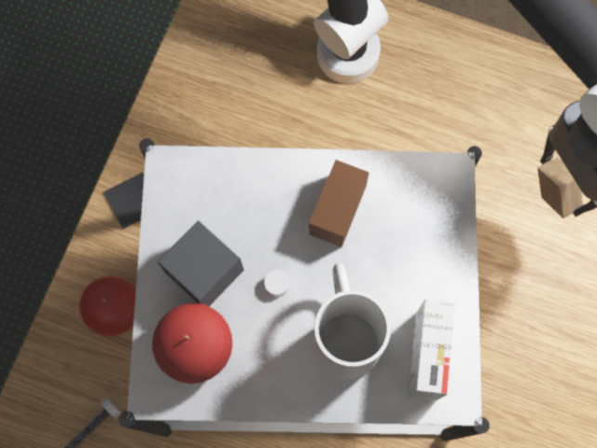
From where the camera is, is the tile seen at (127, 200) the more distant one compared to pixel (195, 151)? yes
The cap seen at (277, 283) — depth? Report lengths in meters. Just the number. 0.931
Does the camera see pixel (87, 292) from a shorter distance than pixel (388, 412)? no
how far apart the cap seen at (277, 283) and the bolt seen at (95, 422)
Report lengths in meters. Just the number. 0.357
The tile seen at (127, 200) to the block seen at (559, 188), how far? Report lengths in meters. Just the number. 0.558
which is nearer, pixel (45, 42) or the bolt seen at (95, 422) bolt seen at (95, 422)
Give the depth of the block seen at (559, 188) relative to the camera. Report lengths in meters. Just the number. 1.027
